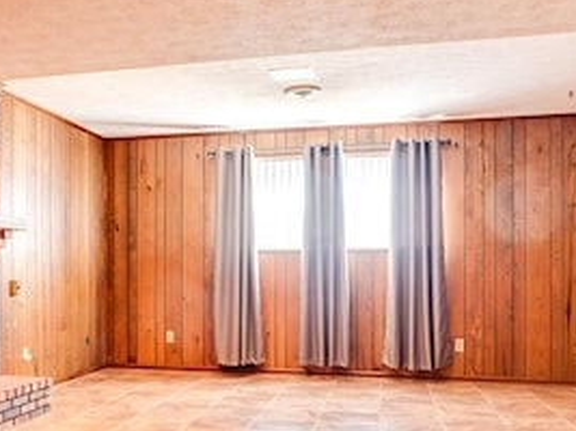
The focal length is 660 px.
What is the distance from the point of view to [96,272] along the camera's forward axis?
20.9 ft

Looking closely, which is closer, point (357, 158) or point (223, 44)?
point (223, 44)

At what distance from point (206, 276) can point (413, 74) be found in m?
2.89

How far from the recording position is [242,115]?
5914 millimetres

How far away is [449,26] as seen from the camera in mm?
3073

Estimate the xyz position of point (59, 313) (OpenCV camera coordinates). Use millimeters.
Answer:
(-2036, 871, 5551)

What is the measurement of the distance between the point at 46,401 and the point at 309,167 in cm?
334

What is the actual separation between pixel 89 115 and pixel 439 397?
3.75 meters

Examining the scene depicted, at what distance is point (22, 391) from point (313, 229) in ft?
10.7

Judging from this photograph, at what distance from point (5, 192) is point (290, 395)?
272 centimetres

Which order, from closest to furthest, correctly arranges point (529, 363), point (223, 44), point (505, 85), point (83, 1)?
1. point (83, 1)
2. point (223, 44)
3. point (505, 85)
4. point (529, 363)

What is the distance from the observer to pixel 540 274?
620 cm

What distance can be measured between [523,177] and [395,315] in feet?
5.41

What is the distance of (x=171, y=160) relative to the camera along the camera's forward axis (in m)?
6.69

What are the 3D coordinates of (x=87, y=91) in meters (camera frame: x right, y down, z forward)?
(-1.54, -0.94, 4.92)

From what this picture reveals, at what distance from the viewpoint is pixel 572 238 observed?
20.3 feet

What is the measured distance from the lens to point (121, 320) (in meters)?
6.64

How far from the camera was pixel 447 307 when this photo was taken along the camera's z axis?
20.4 feet

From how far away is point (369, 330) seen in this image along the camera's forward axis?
249 inches

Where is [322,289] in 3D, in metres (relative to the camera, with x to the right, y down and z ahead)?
(0.29, 0.71, 6.26)

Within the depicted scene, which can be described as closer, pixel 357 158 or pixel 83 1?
pixel 83 1

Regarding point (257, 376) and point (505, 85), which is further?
point (257, 376)

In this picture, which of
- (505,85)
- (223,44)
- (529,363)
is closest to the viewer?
(223,44)
